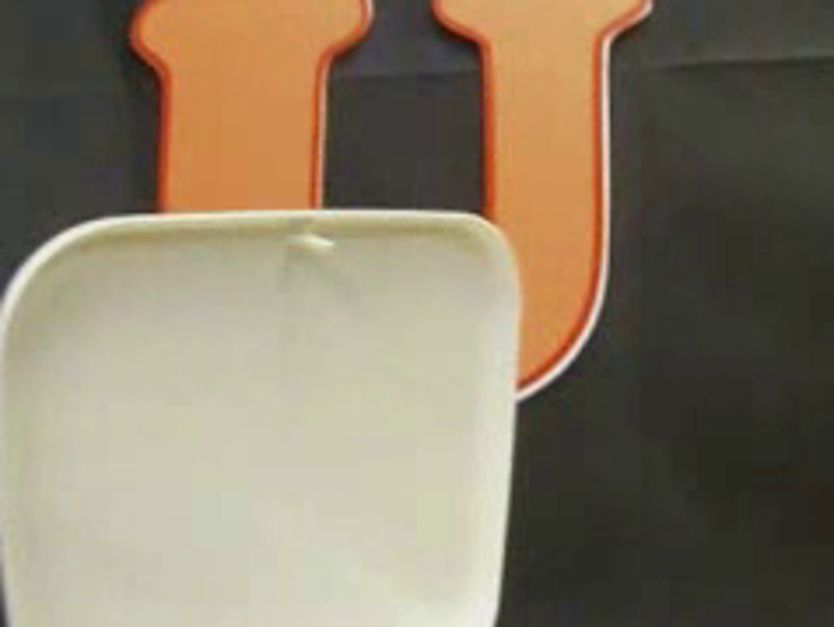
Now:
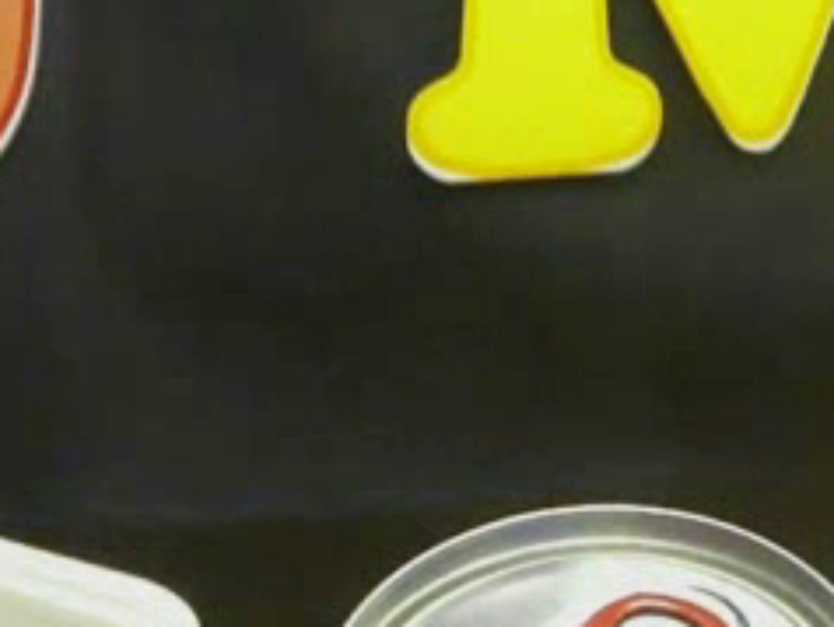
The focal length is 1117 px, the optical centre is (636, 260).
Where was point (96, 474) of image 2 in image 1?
[658, 624]
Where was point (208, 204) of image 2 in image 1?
[761, 409]
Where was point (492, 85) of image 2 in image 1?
out of view
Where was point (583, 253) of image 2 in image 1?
out of view
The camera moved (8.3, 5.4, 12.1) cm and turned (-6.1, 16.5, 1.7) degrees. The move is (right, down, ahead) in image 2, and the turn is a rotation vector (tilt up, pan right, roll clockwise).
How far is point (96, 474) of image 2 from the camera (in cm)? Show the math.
In image 1: (658, 624)
Lens distortion: too large to triangulate
Depth ~ 45.4 cm
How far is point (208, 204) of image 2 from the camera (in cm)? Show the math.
In image 1: (761, 409)
Lens distortion: too large to triangulate
Depth ~ 45.5 cm
